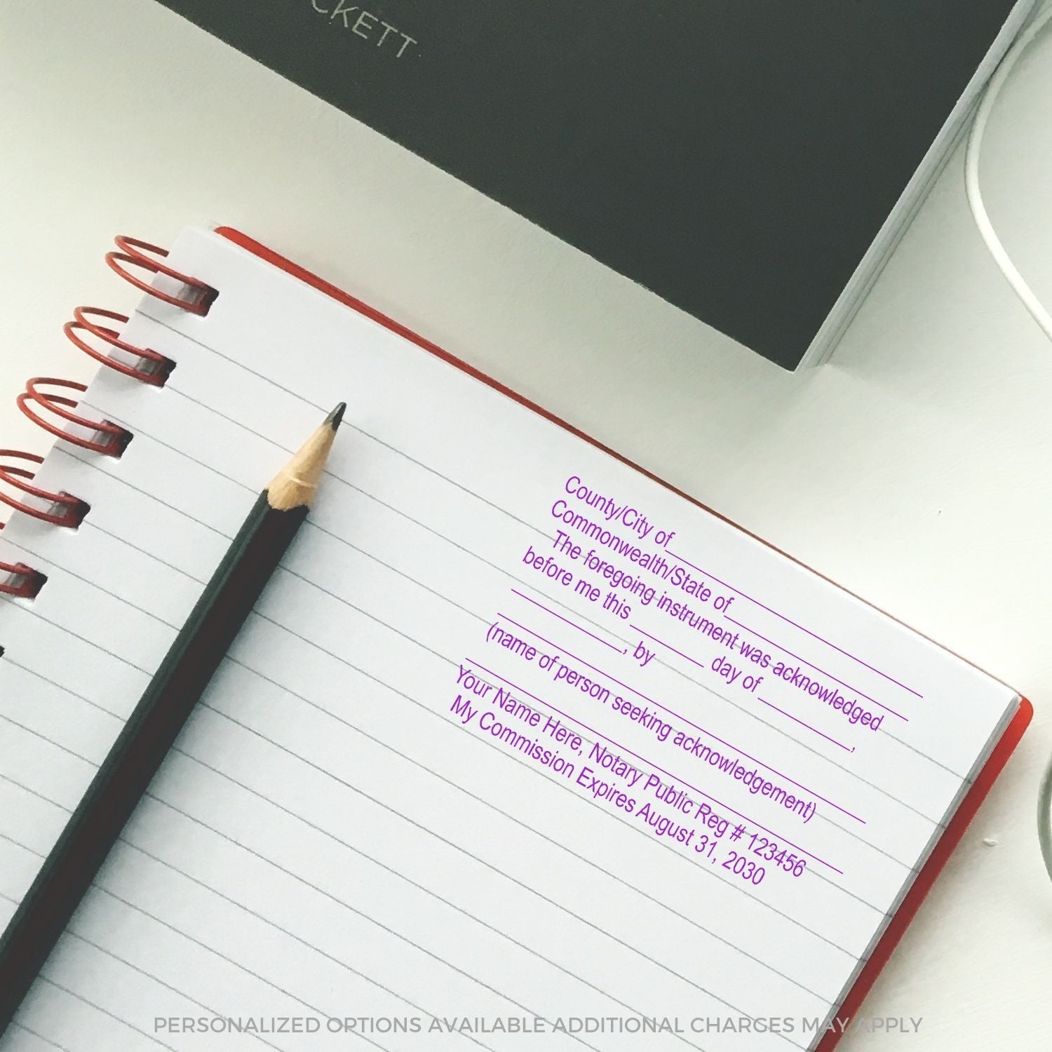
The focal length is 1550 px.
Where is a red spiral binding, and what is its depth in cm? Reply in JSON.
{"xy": [65, 412], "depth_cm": 22.5}
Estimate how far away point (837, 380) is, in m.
0.233
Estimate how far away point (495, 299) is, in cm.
23.5
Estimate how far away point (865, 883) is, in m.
0.229
